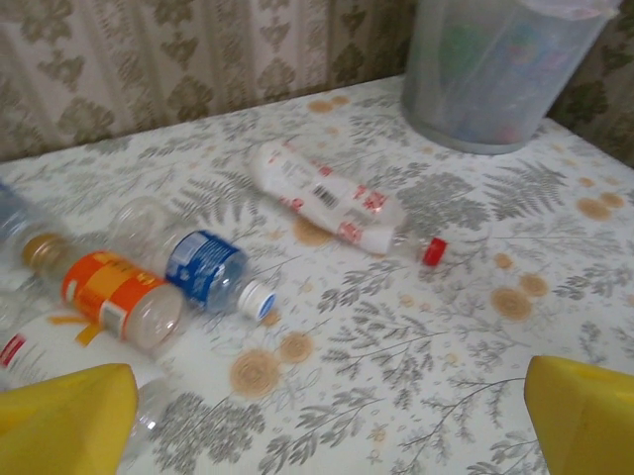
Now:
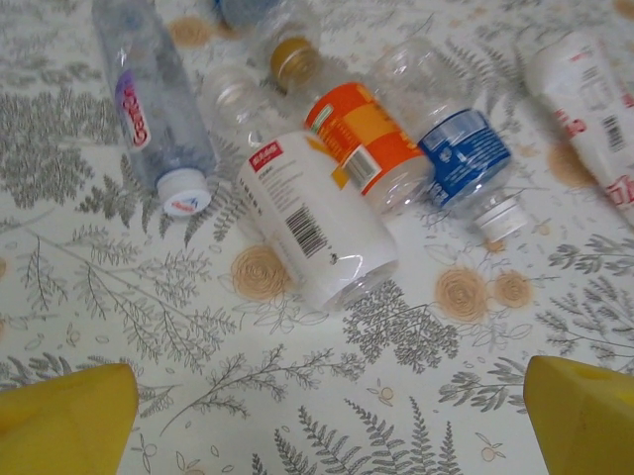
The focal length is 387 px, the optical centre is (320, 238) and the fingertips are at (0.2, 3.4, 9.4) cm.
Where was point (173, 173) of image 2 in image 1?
out of view
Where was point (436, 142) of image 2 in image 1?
[173, 268]
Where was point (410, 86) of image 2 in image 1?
[145, 234]
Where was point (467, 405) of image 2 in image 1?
[286, 466]
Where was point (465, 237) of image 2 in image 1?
[244, 325]
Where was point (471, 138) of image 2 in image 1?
[196, 254]
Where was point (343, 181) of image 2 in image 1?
[89, 339]
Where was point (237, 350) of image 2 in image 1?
out of view
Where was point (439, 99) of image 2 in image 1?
[167, 235]
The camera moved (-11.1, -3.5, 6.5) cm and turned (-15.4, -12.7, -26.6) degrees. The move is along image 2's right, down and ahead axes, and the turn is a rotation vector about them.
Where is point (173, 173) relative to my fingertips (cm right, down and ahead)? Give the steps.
Match in image 1: out of view, so can't triangulate
Depth by eye ≈ 24.5 cm
Right of the camera = (x − centre x) × depth ÷ focal length = (173 − 320) × 24.5 ÷ 387 = -9.3 cm
Down from the camera = (y − centre y) × depth ÷ focal length = (173 − 238) × 24.5 ÷ 387 = -4.1 cm
Offset = (right, down, depth) − fingertips = (-9.3, -4.1, 24.5) − (0.2, 3.4, 9.4) = (-9.5, -7.5, 15.1) cm
Between the fingers? no
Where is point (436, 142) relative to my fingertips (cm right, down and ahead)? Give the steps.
Match in image 1: (173, 268)
Lens distortion: small
Without the rotation = (173, 268) rotated by (15.4, 12.7, 26.6) degrees = (285, 119)
Disparity in x = 285 − 436 = -151 px
Pixels from centre = 285 − 320 = -35 px
Depth = (focal length × move right − pixels from centre × move ahead) ÷ disparity = (387 × (-11.1) − (-35) × 6.5) ÷ (-151) = (-4295.7 − (-227.5)) ÷ (-151) = -4068.2 ÷ (-151) = 26.9 cm
Right of the camera = (x − centre x) × depth ÷ focal length = (436 − 320) × 26.9 ÷ 387 = 8.1 cm
Down from the camera = (y − centre y) × depth ÷ focal length = (142 − 238) × 26.9 ÷ 387 = -6.7 cm
Offset = (right, down, depth) − fingertips = (8.1, -6.7, 26.9) − (0.2, 3.4, 9.4) = (7.9, -10.1, 17.5) cm
Between the fingers? no
